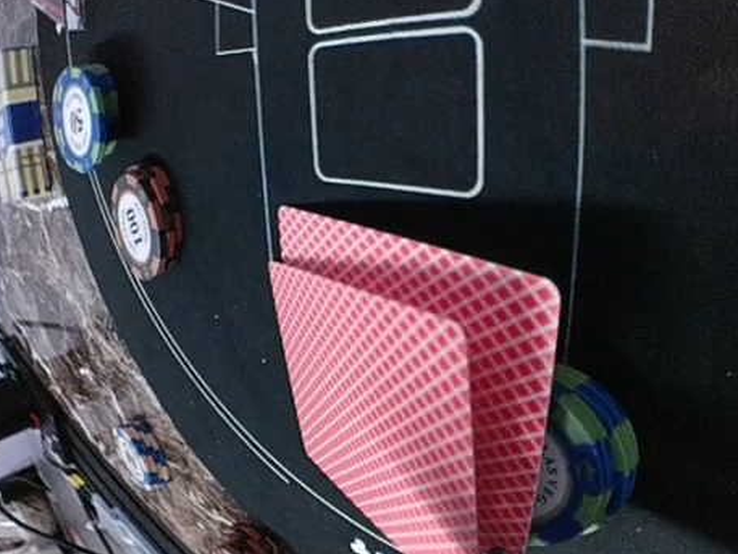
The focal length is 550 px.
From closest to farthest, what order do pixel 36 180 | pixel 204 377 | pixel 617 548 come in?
1. pixel 617 548
2. pixel 204 377
3. pixel 36 180

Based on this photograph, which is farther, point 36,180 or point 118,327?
point 36,180

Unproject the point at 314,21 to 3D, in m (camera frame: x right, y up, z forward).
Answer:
(-0.013, 0.060, 0.120)

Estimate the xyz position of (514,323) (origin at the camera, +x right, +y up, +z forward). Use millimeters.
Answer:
(23, -7, 86)

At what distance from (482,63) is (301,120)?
51 millimetres

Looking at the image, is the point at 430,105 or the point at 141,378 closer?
the point at 430,105

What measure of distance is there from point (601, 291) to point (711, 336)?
0.85 inches

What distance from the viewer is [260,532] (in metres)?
0.21

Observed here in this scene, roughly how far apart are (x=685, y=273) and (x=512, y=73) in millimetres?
46

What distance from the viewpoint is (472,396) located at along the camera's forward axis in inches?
3.84

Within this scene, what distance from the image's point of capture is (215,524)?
25.4cm

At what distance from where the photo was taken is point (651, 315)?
87mm

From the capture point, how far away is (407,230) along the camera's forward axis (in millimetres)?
119

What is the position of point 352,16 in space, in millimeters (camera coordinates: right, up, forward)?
(-4, 57, 112)

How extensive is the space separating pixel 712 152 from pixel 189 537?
32.3cm

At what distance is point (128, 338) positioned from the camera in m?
0.25

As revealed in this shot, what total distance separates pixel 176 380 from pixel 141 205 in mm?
81

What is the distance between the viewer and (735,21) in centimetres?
6.4

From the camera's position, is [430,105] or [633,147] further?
[430,105]

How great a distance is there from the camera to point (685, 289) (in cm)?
8.2

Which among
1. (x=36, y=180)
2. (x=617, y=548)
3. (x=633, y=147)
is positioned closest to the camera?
(x=633, y=147)

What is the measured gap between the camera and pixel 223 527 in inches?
9.83
